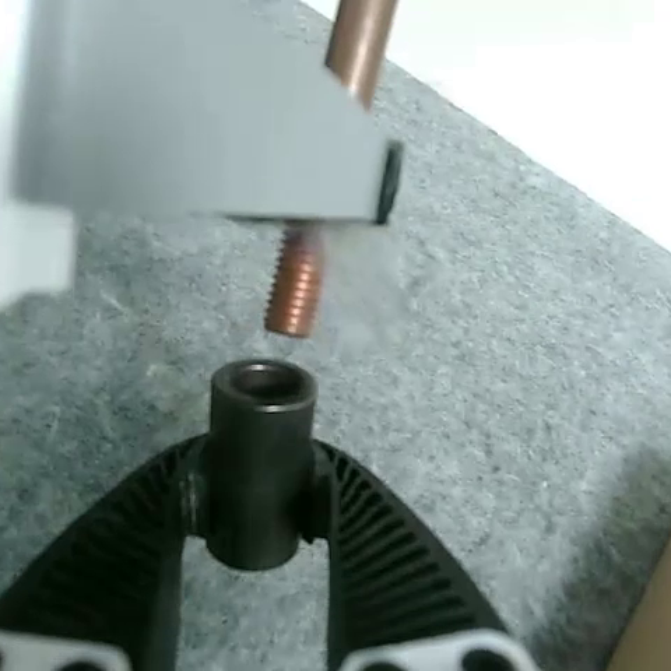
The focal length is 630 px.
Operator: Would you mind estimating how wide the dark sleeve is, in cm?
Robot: 2.1 centimetres.
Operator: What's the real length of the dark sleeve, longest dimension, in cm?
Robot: 3.8 centimetres.
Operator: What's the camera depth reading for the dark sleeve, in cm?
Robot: 10.7 centimetres.
